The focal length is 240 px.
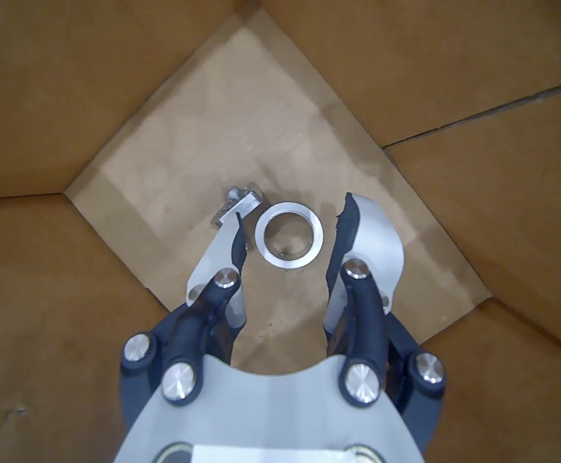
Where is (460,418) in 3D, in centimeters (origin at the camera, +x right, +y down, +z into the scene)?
(10.5, 11.1, 13.7)

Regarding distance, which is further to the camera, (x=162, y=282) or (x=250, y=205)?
(x=162, y=282)

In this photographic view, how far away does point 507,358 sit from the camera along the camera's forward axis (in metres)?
0.142

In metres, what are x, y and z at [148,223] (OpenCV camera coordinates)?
(-0.108, -0.007, 0.195)

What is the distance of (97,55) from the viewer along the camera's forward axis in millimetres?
118

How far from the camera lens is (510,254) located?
0.388 ft

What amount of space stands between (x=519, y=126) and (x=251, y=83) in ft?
0.518

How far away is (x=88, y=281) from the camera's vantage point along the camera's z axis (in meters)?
0.172

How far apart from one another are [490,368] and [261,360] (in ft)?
0.542

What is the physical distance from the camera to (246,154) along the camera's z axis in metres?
0.177

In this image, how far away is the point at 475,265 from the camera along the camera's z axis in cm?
17.1

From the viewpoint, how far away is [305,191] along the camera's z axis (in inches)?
7.03

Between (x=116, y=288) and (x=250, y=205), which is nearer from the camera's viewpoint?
(x=250, y=205)

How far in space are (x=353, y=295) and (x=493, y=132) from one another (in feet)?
0.235

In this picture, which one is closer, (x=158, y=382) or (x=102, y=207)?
(x=158, y=382)

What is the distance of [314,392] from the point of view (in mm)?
59

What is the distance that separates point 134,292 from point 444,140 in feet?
0.766

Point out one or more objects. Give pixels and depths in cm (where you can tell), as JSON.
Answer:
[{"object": "box floor", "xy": [247, 123], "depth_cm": 17.2}, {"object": "silver metal ring", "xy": [290, 233]}, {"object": "small silver metal block", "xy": [239, 203], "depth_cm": 15.5}]
